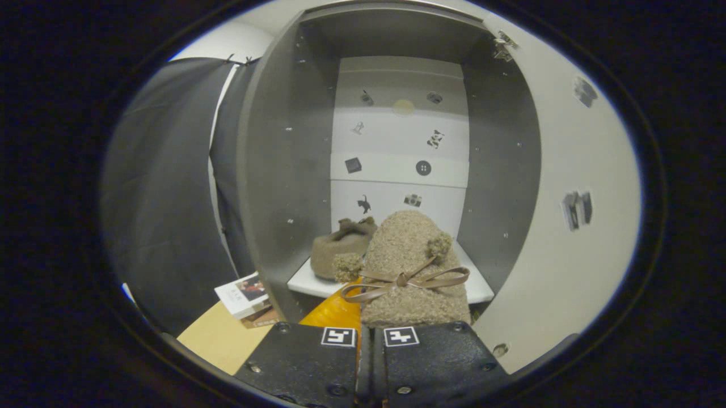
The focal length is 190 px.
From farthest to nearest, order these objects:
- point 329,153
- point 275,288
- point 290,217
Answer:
point 329,153, point 290,217, point 275,288

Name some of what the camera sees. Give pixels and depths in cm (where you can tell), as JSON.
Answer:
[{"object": "grey shoe cabinet", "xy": [283, 169], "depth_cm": 25.6}, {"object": "white shelf", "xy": [305, 283], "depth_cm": 27.1}, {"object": "fuzzy tan slipper", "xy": [410, 266]}]

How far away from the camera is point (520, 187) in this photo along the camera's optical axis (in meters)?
0.204

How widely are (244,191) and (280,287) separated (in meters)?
0.181

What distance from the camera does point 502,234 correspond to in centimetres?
24.7

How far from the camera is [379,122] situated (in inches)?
16.29

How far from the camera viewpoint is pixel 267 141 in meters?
0.205

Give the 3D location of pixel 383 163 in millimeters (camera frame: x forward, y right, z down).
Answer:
(439, 34, -134)

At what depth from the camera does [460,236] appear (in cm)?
44.5

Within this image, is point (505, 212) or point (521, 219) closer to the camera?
point (521, 219)

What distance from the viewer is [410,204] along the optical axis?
0.459 meters

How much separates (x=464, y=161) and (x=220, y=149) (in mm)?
1006

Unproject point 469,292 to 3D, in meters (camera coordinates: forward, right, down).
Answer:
(0.244, 0.163, 0.152)

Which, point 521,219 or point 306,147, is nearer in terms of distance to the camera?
point 521,219

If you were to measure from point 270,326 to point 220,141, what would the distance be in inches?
37.01

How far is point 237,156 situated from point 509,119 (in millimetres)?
400

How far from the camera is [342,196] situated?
476 millimetres

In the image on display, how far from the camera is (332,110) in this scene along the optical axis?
1.335 feet
